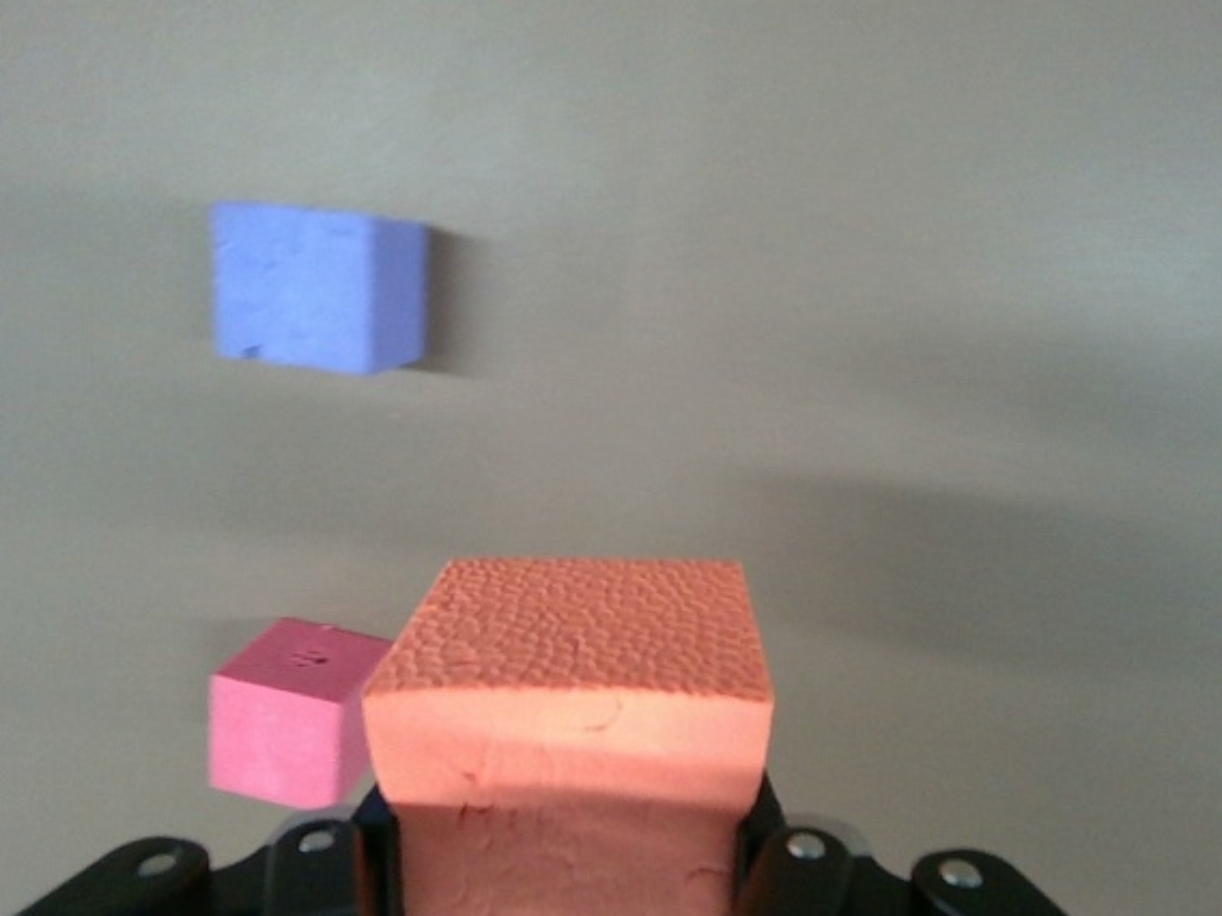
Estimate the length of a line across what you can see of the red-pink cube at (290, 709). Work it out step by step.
Actual span ~ 8.3 cm
Endpoints: (274, 802), (306, 622)
Span in pixels = sqrt((306 - 274)**2 + (802 - 622)**2) = 183 px
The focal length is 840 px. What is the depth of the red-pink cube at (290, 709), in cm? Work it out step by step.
Distance = focal length * actual span / span in pixels = 840 * 8.3 / 183 = 38.1 cm
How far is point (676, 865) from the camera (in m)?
0.125
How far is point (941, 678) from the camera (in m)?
0.383
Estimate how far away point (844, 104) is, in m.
0.324
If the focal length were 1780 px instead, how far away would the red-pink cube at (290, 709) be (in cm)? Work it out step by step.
Distance = focal length * actual span / span in pixels = 1780 * 8.3 / 183 = 80.7 cm
